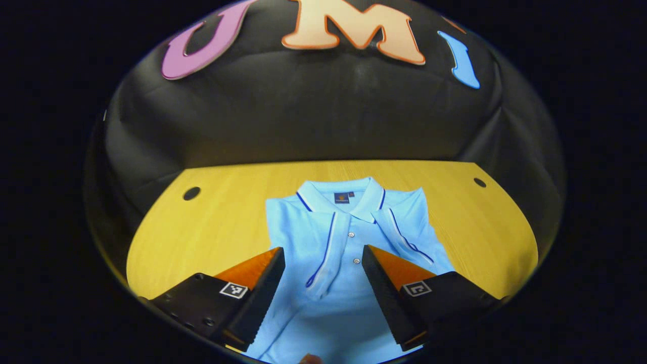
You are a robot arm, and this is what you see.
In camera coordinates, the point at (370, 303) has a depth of 12.9 centimetres.
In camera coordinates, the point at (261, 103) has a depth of 28.5 centimetres.
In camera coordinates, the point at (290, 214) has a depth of 25.3 centimetres.
